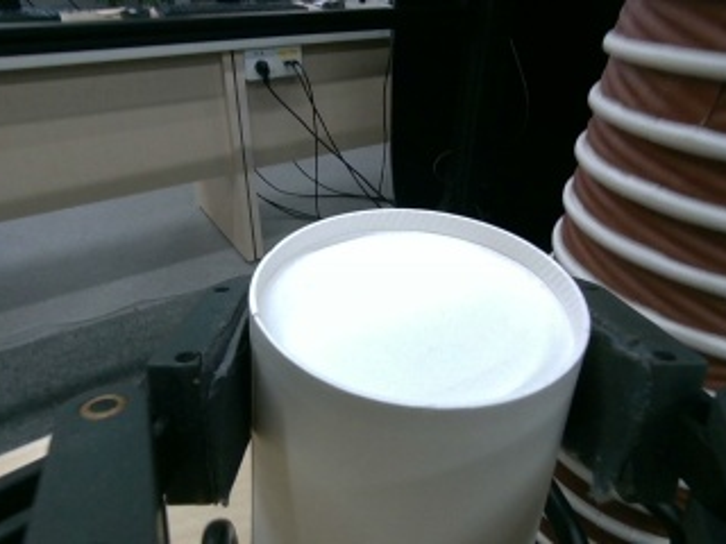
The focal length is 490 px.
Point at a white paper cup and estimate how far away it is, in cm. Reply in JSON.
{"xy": [418, 313], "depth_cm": 8.5}
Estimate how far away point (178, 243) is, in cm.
178.0
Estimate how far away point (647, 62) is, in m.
0.104
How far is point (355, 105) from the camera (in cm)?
151.0
